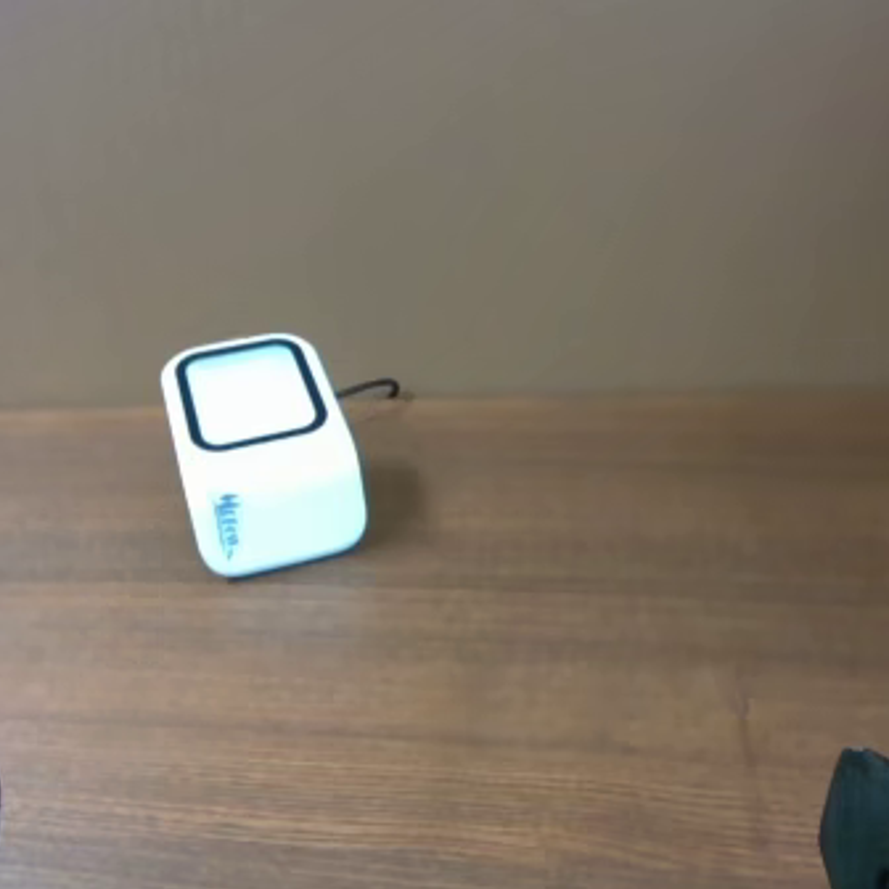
**How far does the hand need to go straight ahead to be even with the white cube scanner @ (268, 459)? Give it in cm.**
approx. 32.2cm

**Right or left: which way to slide the gripper toward the white cube scanner @ (268, 459)?**
left

